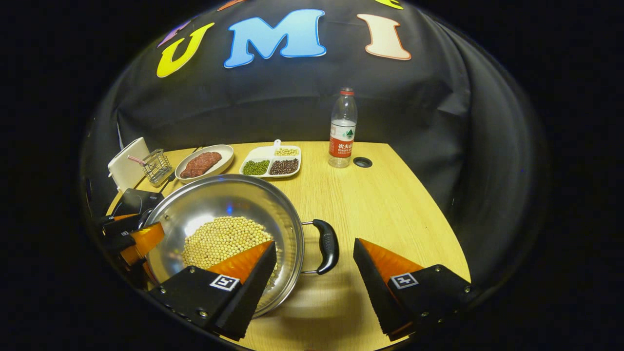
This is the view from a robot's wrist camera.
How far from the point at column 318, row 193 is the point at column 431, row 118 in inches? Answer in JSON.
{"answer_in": 20.9}
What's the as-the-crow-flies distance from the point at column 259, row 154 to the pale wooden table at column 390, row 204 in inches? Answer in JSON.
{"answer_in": 14.9}
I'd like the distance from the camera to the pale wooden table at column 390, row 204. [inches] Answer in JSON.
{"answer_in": 11.4}
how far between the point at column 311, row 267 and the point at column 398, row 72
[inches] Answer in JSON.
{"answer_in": 24.9}
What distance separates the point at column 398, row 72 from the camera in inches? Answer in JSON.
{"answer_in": 13.4}
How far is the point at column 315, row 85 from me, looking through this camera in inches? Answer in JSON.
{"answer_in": 16.1}
